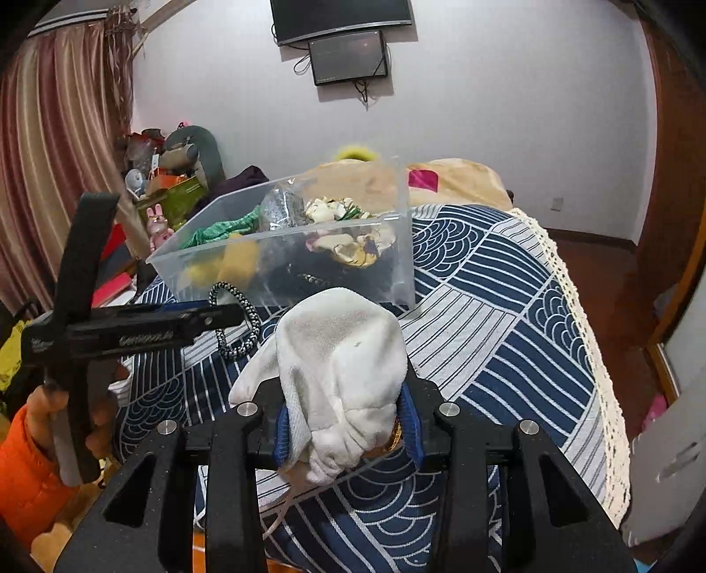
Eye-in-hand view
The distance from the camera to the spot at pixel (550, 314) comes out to 14.7 centimeters.
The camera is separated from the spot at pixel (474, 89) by 101.5 centimeters.
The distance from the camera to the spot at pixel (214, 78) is 118.8 centimeters.
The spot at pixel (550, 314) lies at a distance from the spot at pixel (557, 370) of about 4.3 centimeters.
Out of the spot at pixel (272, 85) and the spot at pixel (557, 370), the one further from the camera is the spot at pixel (272, 85).
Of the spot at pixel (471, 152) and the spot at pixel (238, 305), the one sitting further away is the spot at pixel (471, 152).
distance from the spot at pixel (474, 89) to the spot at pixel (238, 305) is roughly 155.6 centimeters
